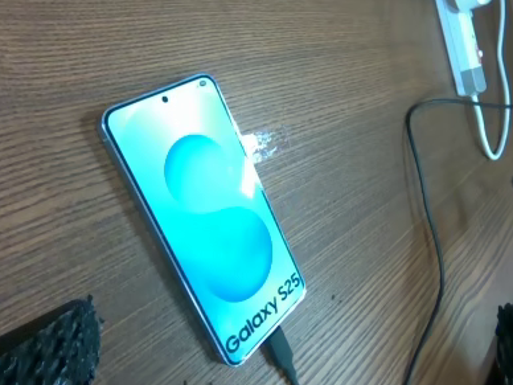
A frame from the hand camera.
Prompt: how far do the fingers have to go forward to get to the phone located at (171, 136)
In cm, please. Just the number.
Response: 13

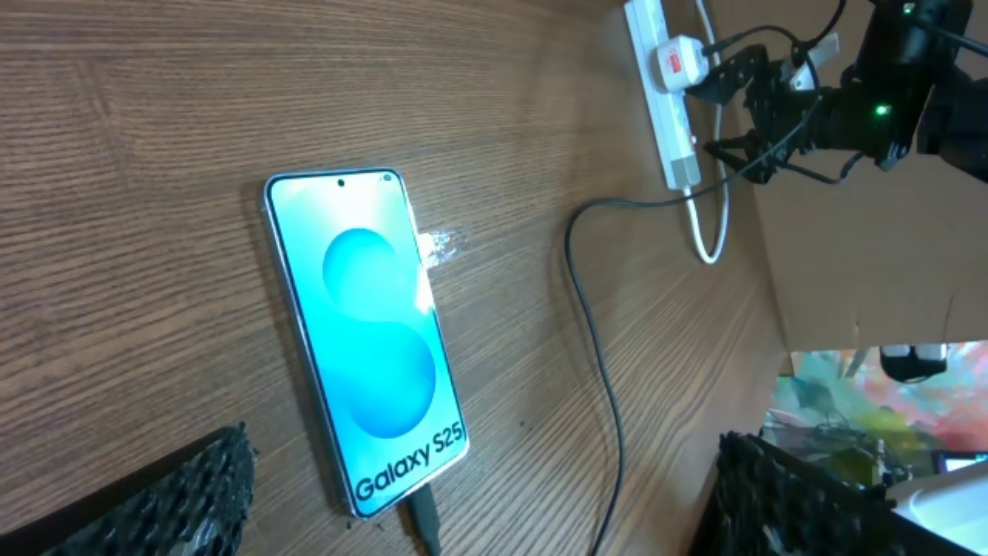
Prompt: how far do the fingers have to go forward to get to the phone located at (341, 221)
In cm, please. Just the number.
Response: 13

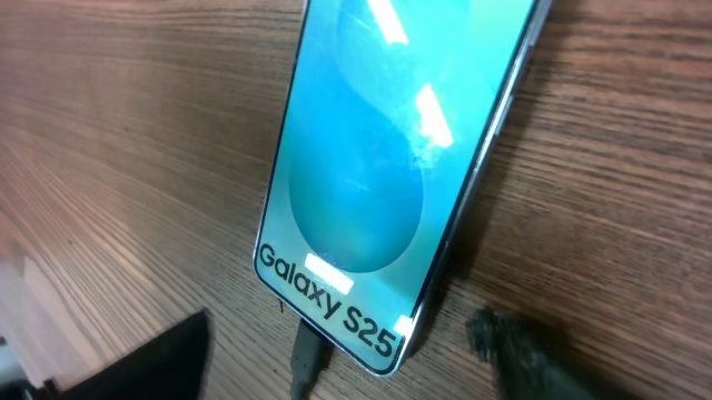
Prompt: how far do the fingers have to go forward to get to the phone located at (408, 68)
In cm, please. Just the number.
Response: 3

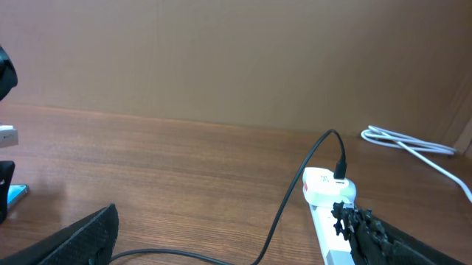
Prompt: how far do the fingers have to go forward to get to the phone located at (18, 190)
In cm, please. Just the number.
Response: 20

